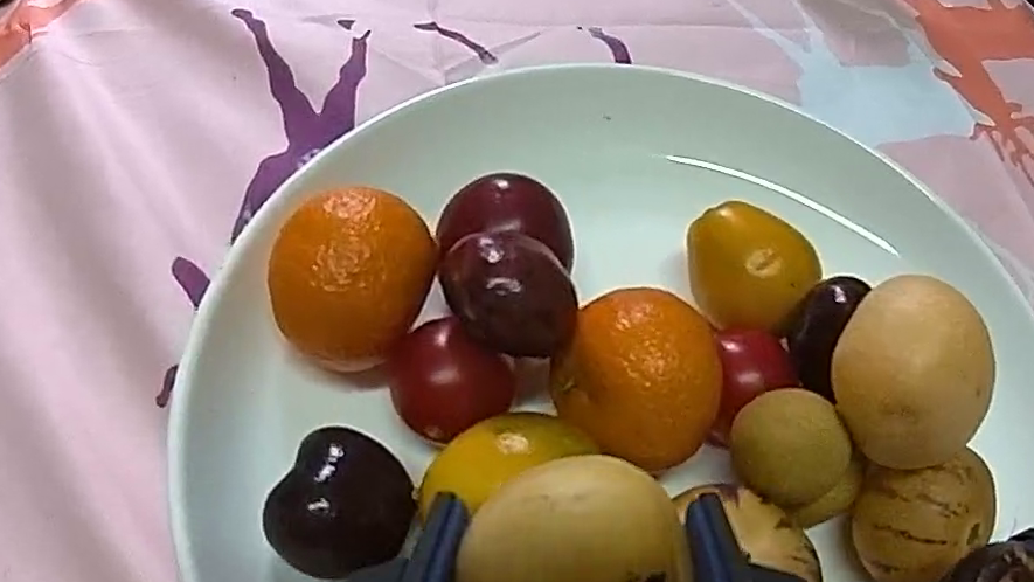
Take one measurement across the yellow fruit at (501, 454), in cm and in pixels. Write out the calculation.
True size: about 3.6 cm
Endpoints: (418, 496), (567, 422)
Size in pixels = sqrt((567 - 418)^2 + (496 - 422)^2) = 166 px
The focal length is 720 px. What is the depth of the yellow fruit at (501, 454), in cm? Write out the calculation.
Distance from the camera = focal length * true size / size in pixels = 720 * 3.6 / 166 = 15.6 cm
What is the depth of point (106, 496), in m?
0.161
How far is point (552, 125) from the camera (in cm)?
23.4
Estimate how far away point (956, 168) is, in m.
0.291
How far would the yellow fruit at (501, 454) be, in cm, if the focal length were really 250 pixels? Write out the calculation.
Distance from the camera = focal length * true size / size in pixels = 250 * 3.6 / 166 = 5.4 cm
